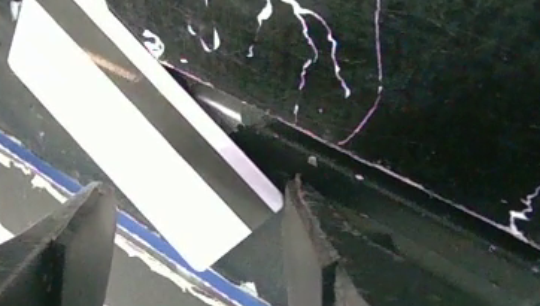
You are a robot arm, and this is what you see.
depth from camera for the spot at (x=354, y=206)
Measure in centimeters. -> Roughly 14.1 cm.
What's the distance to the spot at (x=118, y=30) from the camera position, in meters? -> Somewhere near 0.152 m.
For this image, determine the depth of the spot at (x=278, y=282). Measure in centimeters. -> The spot at (x=278, y=282) sits about 17.6 cm away.
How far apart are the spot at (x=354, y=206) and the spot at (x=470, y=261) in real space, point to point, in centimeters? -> About 2.6 cm apart.
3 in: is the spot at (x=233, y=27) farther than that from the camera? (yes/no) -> yes
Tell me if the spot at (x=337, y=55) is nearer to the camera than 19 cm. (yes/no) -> yes
